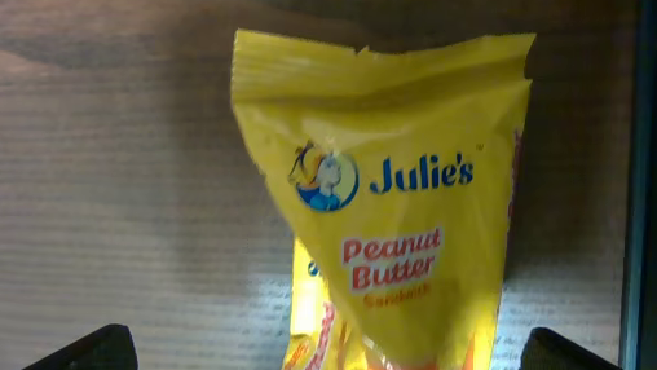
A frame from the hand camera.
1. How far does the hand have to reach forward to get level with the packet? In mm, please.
9mm in the pointing direction.
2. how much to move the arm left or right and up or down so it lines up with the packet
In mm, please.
About 12mm right and 48mm up.
